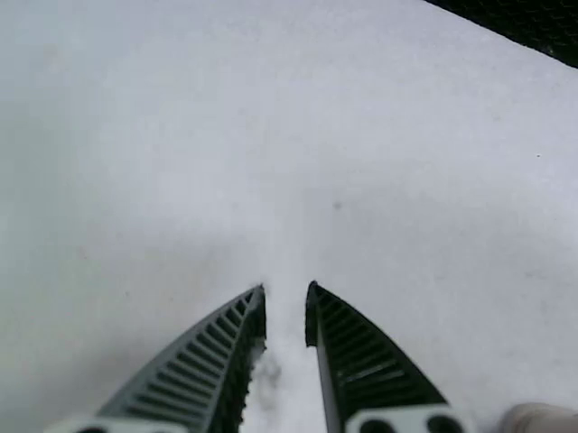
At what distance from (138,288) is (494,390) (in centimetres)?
15.6

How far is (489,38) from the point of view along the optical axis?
26.9 centimetres

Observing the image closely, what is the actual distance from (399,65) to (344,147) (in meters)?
0.073

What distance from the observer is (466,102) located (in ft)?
0.797

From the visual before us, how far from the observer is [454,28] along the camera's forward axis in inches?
10.54

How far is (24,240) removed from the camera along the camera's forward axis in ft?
0.547

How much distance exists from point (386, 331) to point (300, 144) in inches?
3.95

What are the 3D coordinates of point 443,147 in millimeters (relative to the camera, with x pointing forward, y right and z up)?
(226, 86, 38)

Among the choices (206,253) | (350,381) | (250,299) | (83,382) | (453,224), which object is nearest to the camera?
(350,381)

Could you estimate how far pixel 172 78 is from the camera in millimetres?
215

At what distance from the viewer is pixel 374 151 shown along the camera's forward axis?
0.217 meters

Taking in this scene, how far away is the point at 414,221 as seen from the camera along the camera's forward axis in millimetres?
203

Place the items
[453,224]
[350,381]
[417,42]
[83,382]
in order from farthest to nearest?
1. [417,42]
2. [453,224]
3. [83,382]
4. [350,381]

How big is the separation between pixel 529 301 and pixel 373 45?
0.549 ft

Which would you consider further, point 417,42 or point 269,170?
point 417,42

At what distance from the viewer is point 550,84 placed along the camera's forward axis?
261 millimetres

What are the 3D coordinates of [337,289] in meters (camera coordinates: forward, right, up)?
(0.182, 0.022, -0.033)

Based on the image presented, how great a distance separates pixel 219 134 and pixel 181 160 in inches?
0.92

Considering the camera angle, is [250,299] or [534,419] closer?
[250,299]

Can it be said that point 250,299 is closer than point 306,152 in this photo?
Yes

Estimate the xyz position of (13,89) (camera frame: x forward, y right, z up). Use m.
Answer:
(0.196, -0.132, 0.061)

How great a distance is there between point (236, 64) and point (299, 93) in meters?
0.038

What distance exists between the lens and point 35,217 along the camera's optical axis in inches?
6.75
